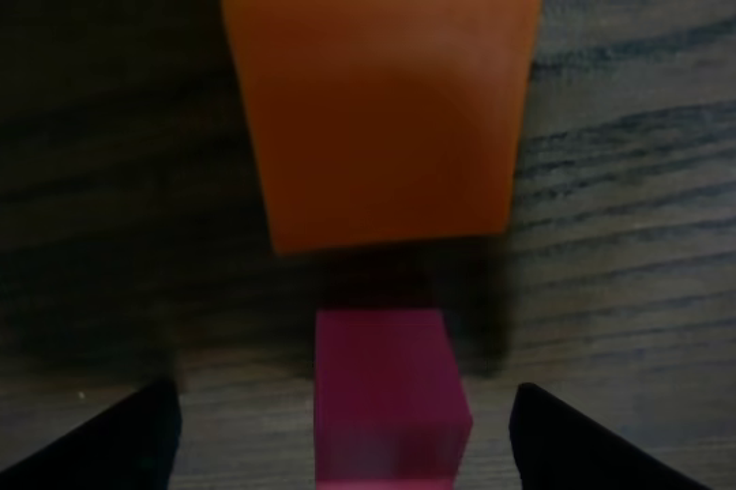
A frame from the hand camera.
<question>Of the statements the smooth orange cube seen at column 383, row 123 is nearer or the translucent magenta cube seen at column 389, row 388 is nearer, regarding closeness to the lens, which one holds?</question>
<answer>the smooth orange cube is nearer</answer>
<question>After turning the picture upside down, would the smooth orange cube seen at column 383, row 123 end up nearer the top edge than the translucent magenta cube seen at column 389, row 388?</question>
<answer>no</answer>
